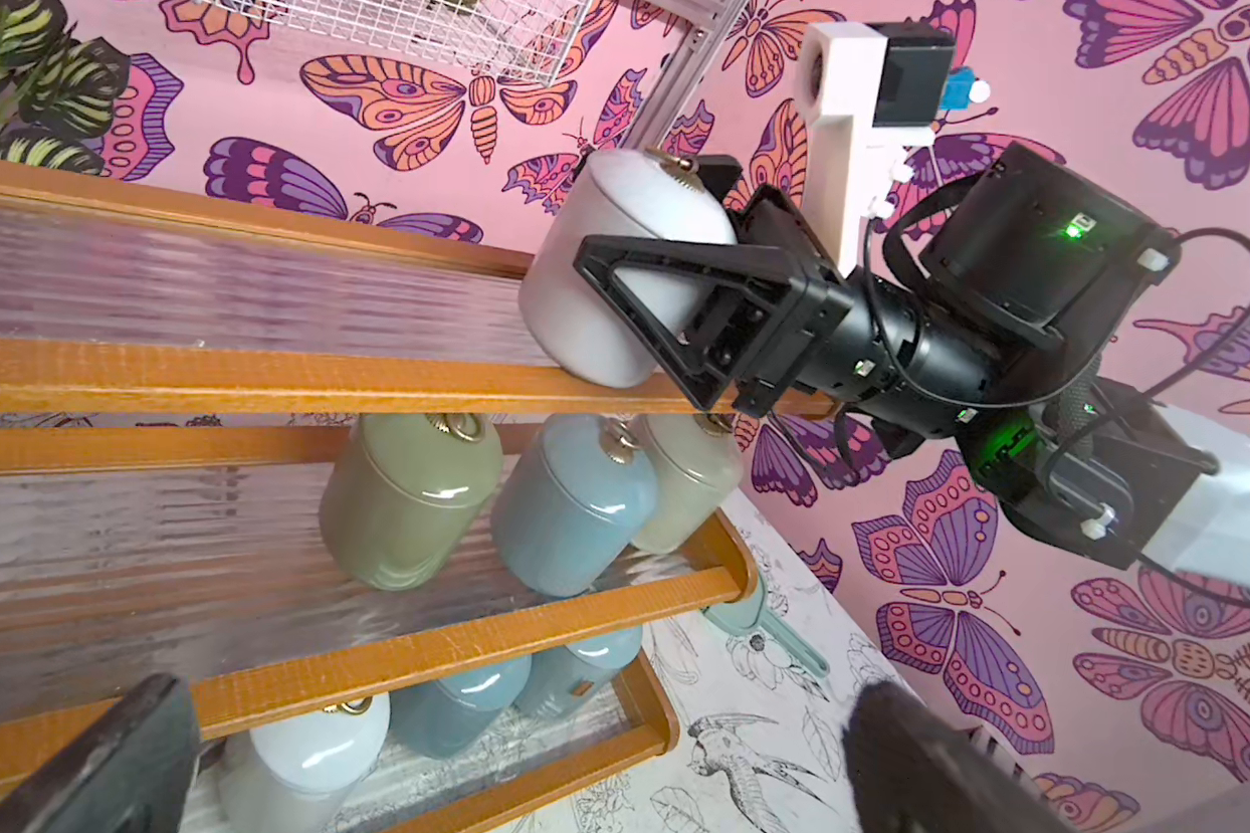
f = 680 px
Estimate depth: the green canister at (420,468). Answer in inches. 12.2
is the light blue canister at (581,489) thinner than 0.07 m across no
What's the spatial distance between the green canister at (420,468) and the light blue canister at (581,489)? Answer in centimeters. 9.1
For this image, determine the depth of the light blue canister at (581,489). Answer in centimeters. 35.3
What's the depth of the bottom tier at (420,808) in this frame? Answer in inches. 16.8
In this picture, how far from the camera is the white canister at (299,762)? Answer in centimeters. 33.1
